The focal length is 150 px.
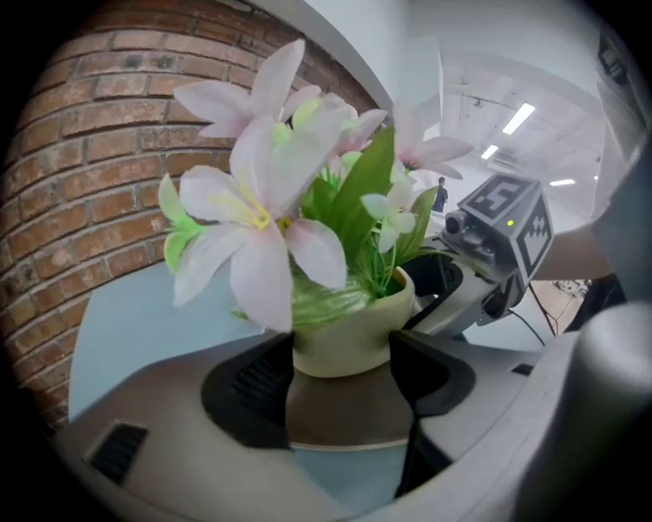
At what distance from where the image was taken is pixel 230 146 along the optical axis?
27.5 cm

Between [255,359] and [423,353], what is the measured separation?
0.230 ft

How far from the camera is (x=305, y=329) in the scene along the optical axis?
8.8cm

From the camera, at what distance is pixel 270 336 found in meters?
0.073

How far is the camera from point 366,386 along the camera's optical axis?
0.101 meters

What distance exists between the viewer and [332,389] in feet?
0.328

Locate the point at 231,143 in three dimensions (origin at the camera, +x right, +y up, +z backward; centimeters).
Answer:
(-24.1, 26.9, -27.4)

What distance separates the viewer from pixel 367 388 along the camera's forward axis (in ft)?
0.327

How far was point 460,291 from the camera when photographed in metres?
0.103

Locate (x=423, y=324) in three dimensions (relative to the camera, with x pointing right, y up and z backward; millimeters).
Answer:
(65, -49, -97)

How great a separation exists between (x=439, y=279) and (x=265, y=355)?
0.610 ft

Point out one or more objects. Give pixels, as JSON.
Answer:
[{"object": "pale pot", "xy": [346, 342]}]

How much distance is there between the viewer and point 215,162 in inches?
10.42

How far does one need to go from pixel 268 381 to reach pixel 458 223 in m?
0.206
